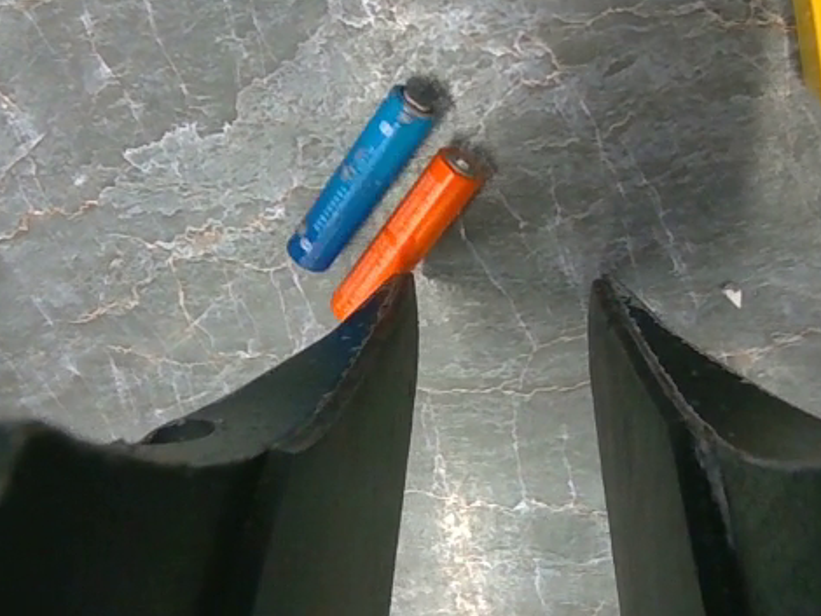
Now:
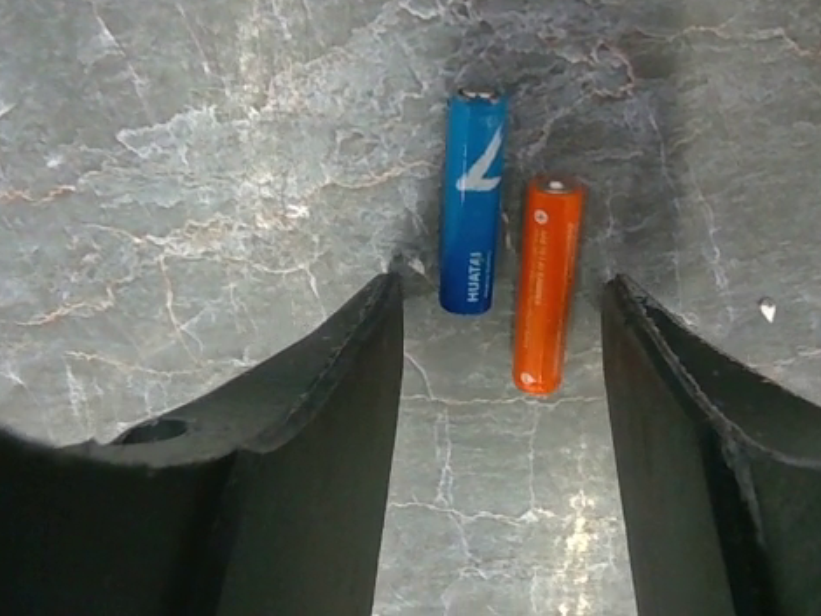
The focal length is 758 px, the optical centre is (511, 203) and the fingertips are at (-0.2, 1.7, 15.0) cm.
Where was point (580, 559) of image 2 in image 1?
[580, 552]
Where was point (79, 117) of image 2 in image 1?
[93, 141]
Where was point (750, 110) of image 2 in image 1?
[681, 88]
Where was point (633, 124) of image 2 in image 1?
[565, 111]
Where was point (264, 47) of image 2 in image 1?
[228, 67]
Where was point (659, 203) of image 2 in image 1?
[602, 188]
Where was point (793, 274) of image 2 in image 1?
[756, 256]
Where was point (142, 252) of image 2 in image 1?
[155, 256]
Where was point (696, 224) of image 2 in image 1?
[643, 208]
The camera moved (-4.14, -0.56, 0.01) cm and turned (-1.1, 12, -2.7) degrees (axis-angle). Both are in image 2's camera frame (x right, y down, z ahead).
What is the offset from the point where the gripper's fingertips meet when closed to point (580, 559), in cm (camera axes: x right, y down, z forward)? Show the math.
Match in image 1: (580, 552)
Lens distortion: small
Corrected for the turn = (580, 552) rotated by (1.1, -12, 2.7) degrees = (405, 535)
Disparity in x = 405 − 580 = -175 px
Pixels from centre = 405 − 511 = -106 px
Depth = (focal length × move right − pixels from centre × move ahead) / disparity = (758 × (-4.14) − (-106) × 0.01) / (-175) = (-3138.12 − (-1.06)) / (-175) = -3137.06 / (-175) = 17.9 cm
Right of the camera = (x − centre x) × depth / focal length = (580 − 511) × 17.9 / 758 = 1.6 cm
Down from the camera = (y − centre y) × depth / focal length = (559 − 203) × 17.9 / 758 = 8.4 cm
Offset = (right, down, depth) − fingertips = (1.6, 8.4, 17.9) − (-0.2, 1.7, 15.0) = (1.8, 6.7, 2.9) cm
Between the fingers? no
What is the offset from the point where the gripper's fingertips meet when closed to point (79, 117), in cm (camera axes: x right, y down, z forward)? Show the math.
Match in image 1: (93, 141)
Lens distortion: small
Corrected for the turn = (93, 141) rotated by (1.1, -12, 2.7) degrees = (-142, 88)
Disparity in x = -142 − 79 = -221 px
Pixels from centre = -142 − 511 = -653 px
Depth = (focal length × move right − pixels from centre × move ahead) / disparity = (758 × (-4.14) − (-653) × 0.01) / (-221) = (-3138.12 − (-6.53)) / (-221) = -3131.59 / (-221) = 14.2 cm
Right of the camera = (x − centre x) × depth / focal length = (79 − 511) × 14.2 / 758 = -8.1 cm
Down from the camera = (y − centre y) × depth / focal length = (117 − 203) × 14.2 / 758 = -1.6 cm
Offset = (right, down, depth) − fingertips = (-8.1, -1.6, 14.2) − (-0.2, 1.7, 15.0) = (-7.9, -3.3, -0.8) cm
Between the fingers? no
